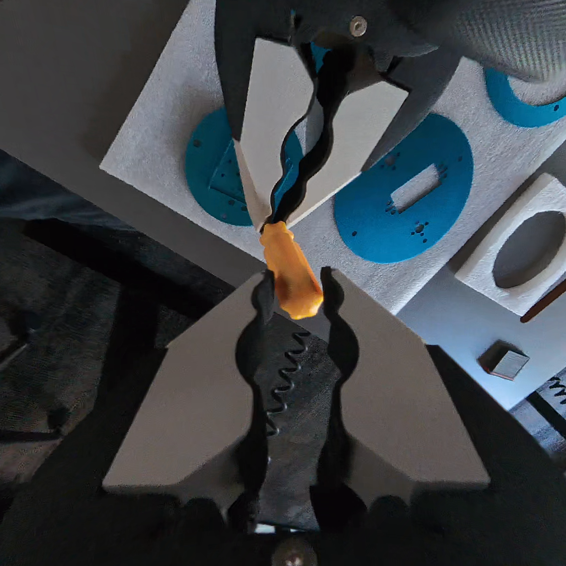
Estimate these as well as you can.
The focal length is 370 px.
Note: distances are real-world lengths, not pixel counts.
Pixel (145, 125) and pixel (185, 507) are 0.226 metres apart.
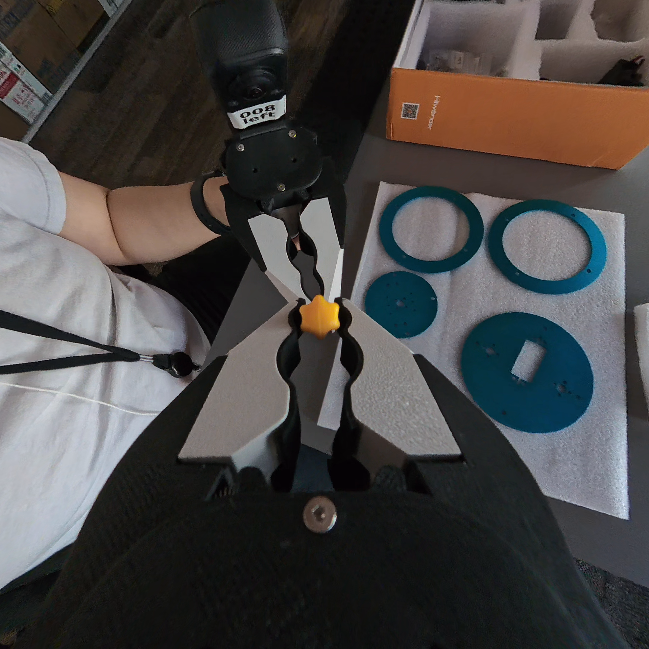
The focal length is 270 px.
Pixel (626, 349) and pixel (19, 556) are 0.592 metres apart.
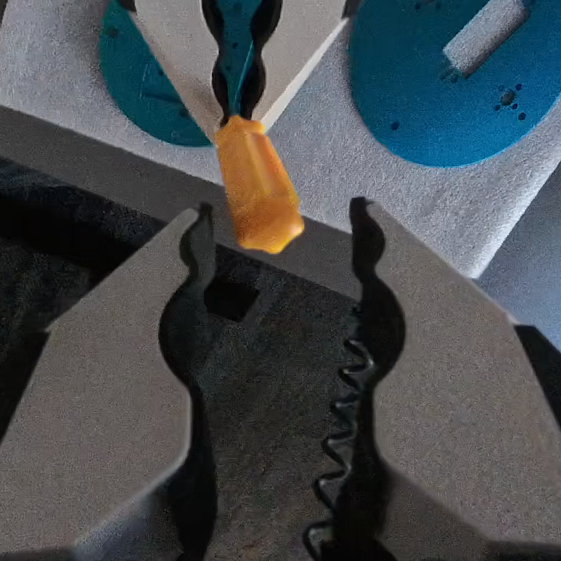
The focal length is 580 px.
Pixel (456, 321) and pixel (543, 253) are 0.301 metres apart.
